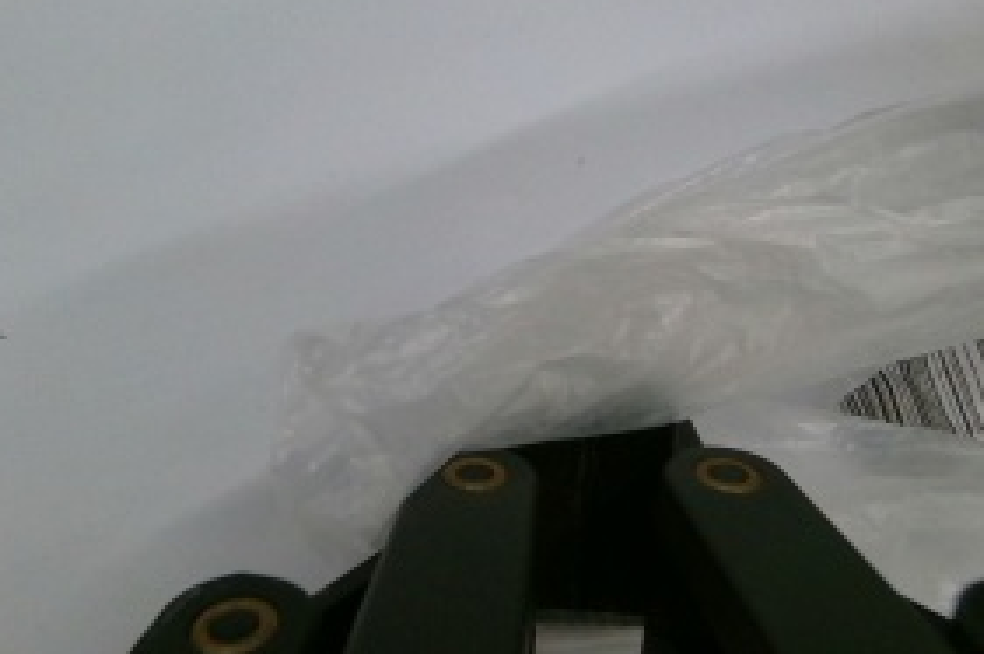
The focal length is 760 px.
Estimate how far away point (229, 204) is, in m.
0.108
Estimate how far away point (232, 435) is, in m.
0.100
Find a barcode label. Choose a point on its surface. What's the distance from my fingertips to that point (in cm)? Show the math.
Where the fingertips would meet: pixel (544, 360), depth ≈ 11.2 cm
Barcode label: pixel (968, 389), depth ≈ 11.4 cm
Ahead = object depth − fingertip depth = 11.4 − 11.2 = 0.2 cm
Right of the fingertips ≈ 6.4 cm
Down from the fingertips ≈ 0.5 cm
Straight-line distance = √(ahead² + right² + down²) = √(0.2² + 6.4² + 0.5²) = 6.4 cm
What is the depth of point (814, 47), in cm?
14.4
